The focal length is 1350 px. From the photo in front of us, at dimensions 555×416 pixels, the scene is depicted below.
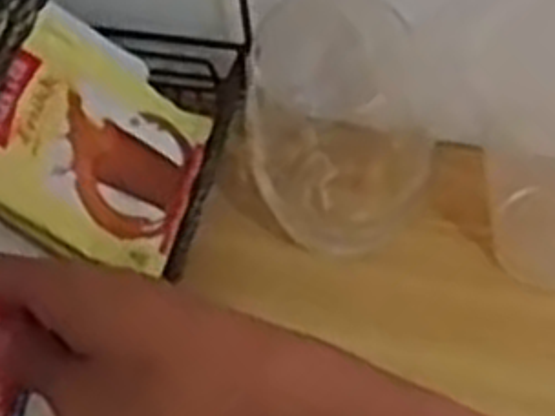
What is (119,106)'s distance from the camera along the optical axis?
0.618m

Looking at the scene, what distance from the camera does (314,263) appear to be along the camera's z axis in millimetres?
636

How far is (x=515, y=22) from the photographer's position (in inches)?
22.80

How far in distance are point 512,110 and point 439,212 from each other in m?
0.064

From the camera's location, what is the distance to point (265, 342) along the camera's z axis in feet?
1.441

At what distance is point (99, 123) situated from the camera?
23.85 inches

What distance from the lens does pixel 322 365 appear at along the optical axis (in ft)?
1.416

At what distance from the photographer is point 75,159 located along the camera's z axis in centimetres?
59.6

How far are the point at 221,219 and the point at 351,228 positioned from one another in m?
0.064

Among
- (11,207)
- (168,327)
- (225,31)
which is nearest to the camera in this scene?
(168,327)

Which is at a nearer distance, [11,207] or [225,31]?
[11,207]

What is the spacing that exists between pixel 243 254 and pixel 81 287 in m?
0.168

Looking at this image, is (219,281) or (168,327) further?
(219,281)

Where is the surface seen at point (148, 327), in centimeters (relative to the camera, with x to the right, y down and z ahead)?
(-4.3, 4.0, 45.2)

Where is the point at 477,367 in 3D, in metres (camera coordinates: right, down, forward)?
(0.091, 0.072, 0.609)

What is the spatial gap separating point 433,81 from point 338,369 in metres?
0.221

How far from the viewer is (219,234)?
649mm

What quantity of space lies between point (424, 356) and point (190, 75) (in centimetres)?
18.1

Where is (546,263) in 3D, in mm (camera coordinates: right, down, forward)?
(126, 26, 626)

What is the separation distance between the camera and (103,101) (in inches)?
24.10

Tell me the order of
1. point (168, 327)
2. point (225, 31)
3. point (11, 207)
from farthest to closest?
point (225, 31), point (11, 207), point (168, 327)

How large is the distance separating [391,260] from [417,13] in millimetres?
121

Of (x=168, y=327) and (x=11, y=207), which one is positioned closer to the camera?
(x=168, y=327)
